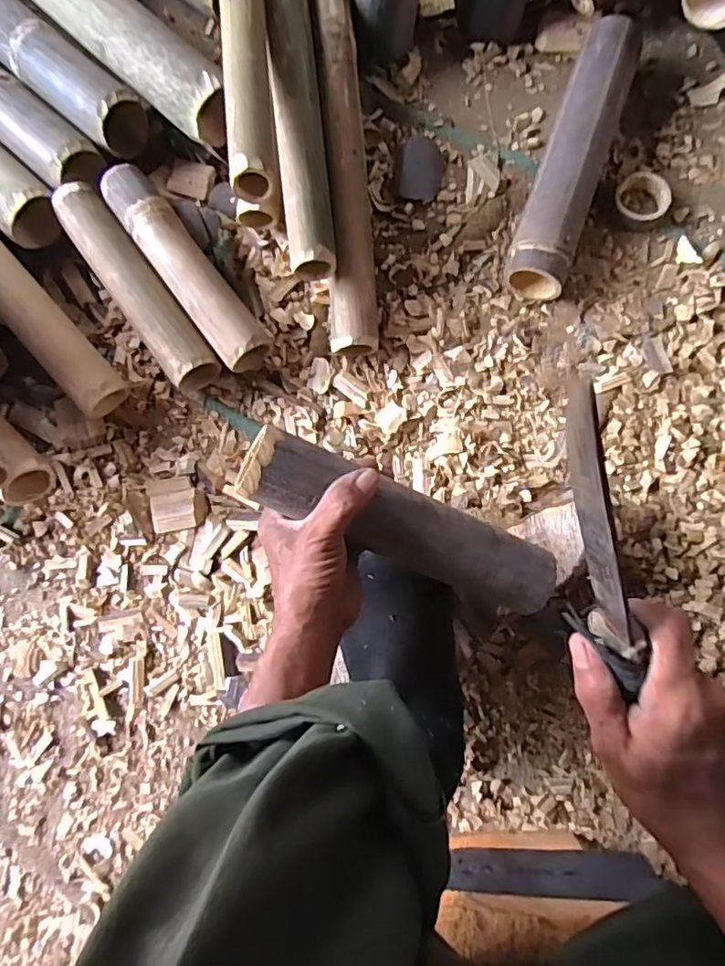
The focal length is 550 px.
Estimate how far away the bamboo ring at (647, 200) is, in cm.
56.8
